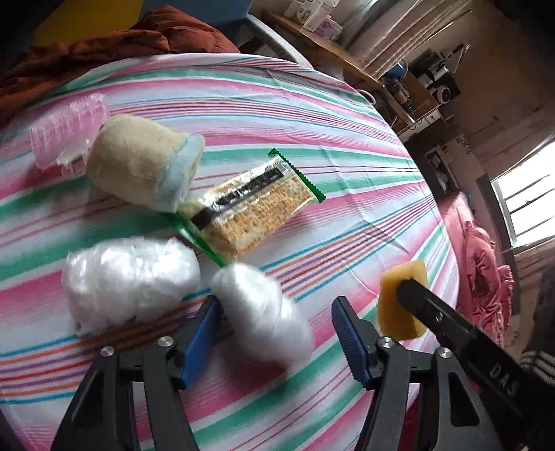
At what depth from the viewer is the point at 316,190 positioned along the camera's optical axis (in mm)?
174

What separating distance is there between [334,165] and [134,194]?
0.702 feet

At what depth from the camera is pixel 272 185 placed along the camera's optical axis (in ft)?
0.490

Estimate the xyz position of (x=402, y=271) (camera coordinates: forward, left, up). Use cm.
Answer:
(12.6, -8.5, -1.9)

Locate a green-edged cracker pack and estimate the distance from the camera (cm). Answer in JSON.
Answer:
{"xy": [249, 204], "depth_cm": 13.5}

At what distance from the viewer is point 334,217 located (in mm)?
202

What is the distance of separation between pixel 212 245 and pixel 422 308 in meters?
0.130

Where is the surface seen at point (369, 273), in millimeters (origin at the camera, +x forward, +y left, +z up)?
(201, -94, -30)

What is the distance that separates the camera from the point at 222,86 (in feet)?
0.629

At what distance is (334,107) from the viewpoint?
308 millimetres

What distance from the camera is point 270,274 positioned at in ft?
0.483

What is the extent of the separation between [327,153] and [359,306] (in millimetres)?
177

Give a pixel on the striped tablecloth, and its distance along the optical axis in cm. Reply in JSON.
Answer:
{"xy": [312, 146], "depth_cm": 22.8}

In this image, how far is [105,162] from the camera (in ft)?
0.265

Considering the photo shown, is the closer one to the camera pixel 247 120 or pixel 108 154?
pixel 108 154

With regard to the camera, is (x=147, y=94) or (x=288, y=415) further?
(x=147, y=94)

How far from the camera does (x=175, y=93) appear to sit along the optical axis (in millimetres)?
157

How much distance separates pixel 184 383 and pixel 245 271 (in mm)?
59

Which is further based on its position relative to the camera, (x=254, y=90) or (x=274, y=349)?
(x=254, y=90)
